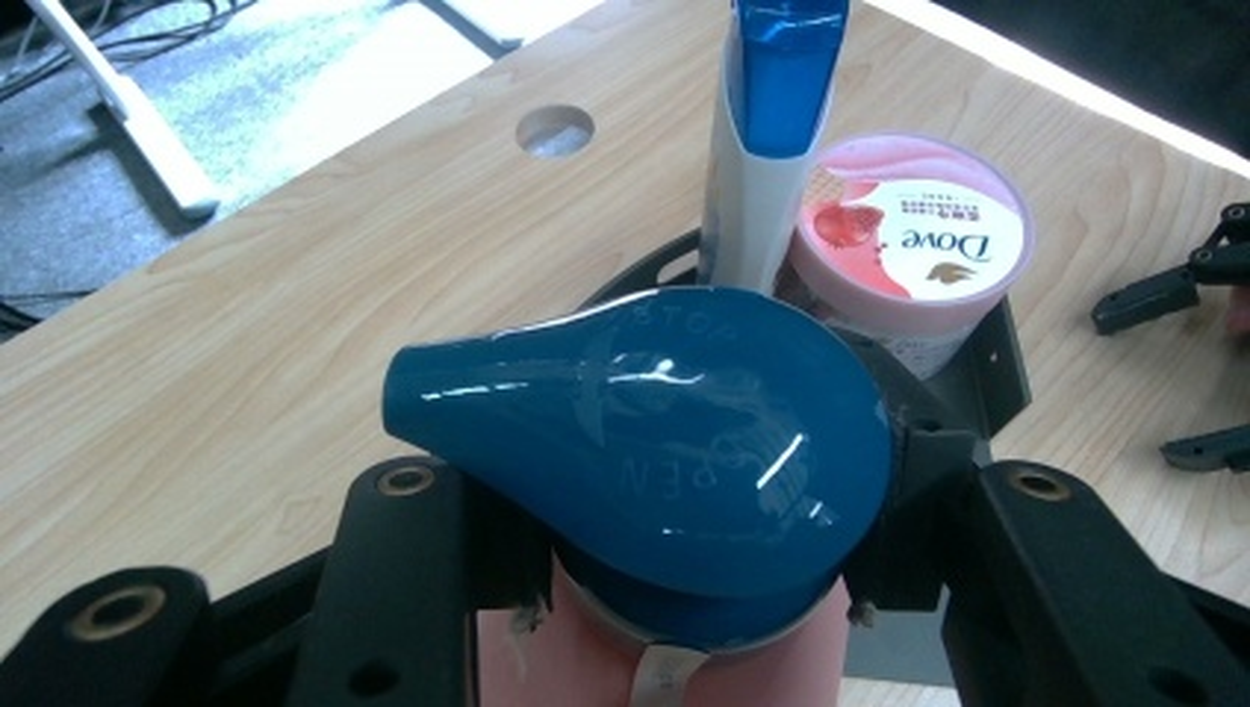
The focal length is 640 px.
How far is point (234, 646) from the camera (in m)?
0.064
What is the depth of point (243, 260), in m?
0.358
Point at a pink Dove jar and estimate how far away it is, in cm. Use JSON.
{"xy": [909, 257], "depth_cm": 25.0}
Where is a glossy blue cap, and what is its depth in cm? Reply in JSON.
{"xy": [664, 416], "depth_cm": 7.1}
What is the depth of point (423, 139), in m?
0.405
